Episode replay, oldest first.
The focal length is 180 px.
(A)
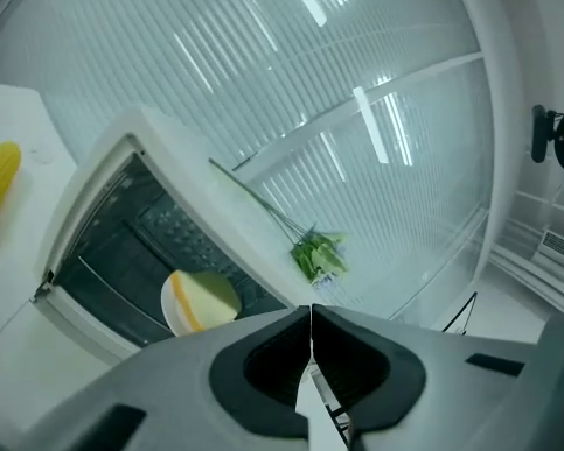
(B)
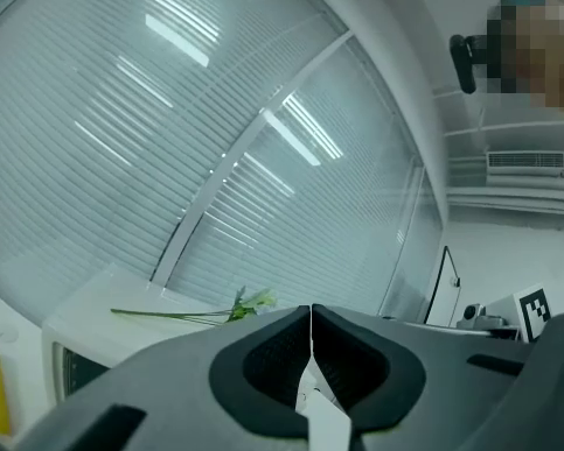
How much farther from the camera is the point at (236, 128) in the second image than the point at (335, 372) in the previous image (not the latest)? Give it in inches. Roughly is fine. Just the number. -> 15
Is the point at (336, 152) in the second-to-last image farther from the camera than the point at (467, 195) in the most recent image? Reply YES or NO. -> NO.
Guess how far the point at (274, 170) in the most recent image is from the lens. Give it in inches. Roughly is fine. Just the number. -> 21
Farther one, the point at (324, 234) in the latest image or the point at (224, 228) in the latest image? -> point at (324, 234) in the latest image
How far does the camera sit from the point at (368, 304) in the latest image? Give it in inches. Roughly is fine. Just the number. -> 34
